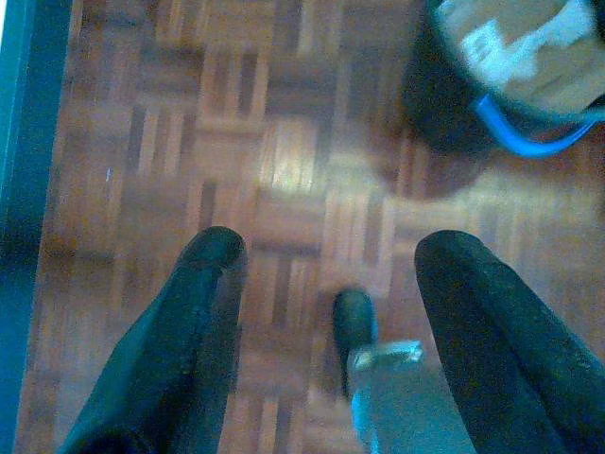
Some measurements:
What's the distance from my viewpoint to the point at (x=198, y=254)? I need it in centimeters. It's 8.1 cm away.
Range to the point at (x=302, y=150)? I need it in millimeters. Approximately 676 mm.
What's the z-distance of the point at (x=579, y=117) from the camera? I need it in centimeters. Depth: 42.2 cm.
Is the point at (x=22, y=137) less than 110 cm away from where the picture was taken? Yes.
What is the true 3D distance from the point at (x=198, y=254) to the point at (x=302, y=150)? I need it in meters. Estimated: 0.612 m.
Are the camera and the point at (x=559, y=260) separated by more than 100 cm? No.
